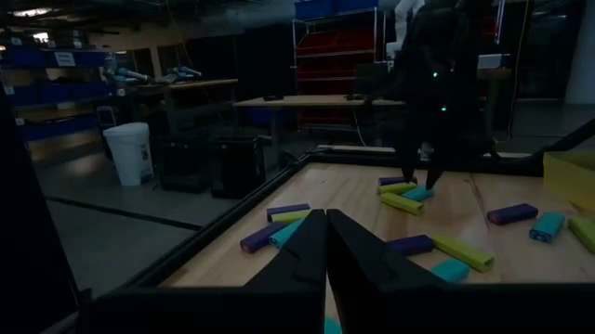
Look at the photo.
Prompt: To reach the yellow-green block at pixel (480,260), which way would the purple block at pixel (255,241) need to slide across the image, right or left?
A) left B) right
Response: B)

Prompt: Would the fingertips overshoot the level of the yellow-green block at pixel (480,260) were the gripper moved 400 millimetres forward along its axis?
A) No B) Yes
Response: B)

